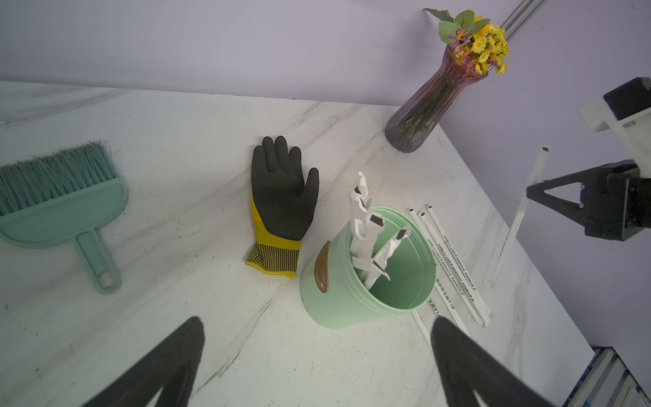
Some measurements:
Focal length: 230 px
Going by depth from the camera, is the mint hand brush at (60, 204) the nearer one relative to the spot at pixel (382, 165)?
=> yes
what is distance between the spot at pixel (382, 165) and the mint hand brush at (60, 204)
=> approximately 535 mm
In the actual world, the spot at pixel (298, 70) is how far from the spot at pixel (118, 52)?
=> approximately 314 mm
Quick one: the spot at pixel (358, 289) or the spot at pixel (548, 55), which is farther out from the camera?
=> the spot at pixel (548, 55)
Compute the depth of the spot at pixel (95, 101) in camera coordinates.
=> approximately 356 mm
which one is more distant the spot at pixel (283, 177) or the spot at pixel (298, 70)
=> the spot at pixel (298, 70)
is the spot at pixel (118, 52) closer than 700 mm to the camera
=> yes
